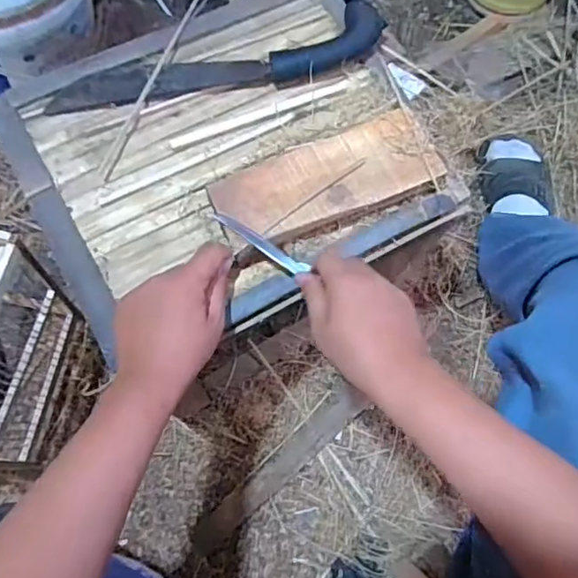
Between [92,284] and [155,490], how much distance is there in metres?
0.406

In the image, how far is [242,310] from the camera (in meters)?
0.538

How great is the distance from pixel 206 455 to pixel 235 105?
49.4cm

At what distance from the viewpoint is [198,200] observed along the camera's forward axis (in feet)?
1.872

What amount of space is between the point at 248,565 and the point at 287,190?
524 mm

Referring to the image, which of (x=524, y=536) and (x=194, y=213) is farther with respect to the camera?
(x=194, y=213)

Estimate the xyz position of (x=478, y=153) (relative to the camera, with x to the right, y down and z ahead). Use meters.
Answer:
(0.333, -0.237, 0.927)

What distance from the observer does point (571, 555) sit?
0.320 meters

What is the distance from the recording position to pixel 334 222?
1.829ft

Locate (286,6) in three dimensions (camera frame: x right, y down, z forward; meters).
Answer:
(0.000, -0.335, 0.644)

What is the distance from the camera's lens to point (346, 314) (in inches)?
17.74

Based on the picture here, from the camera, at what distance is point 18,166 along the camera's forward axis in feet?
1.878

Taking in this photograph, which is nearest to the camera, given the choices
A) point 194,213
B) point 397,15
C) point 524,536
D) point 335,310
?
point 524,536

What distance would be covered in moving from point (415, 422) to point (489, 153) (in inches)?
26.49

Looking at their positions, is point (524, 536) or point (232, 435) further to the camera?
point (232, 435)

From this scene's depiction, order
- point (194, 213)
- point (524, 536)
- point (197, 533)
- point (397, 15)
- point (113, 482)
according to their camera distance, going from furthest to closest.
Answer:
point (397, 15) → point (197, 533) → point (194, 213) → point (113, 482) → point (524, 536)

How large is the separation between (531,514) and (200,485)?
566 millimetres

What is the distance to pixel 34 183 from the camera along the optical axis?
55.9 centimetres

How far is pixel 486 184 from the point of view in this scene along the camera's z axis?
91.5cm

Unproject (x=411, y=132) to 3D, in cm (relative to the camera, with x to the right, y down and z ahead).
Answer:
(12.9, -16.3, 55.7)

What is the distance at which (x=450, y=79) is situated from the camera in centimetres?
97.9

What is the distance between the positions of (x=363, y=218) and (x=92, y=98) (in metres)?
0.312

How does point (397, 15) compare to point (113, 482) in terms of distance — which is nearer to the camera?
point (113, 482)
